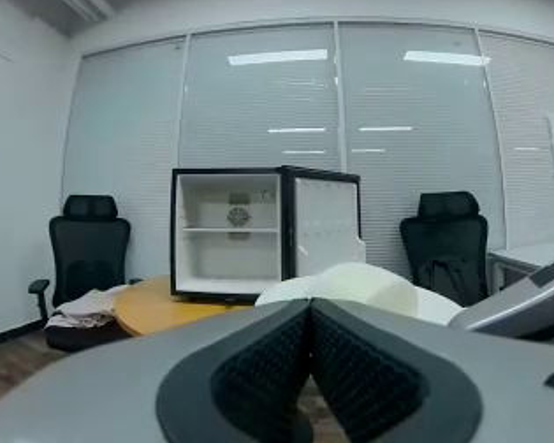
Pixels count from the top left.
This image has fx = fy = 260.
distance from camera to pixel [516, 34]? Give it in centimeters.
123.0 centimeters

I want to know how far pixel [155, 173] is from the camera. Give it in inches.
65.5 inches

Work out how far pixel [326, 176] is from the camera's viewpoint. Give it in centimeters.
93.7 centimeters

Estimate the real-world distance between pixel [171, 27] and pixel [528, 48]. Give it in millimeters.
2835 millimeters

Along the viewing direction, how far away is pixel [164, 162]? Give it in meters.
1.653 meters

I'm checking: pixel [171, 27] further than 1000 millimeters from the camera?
yes

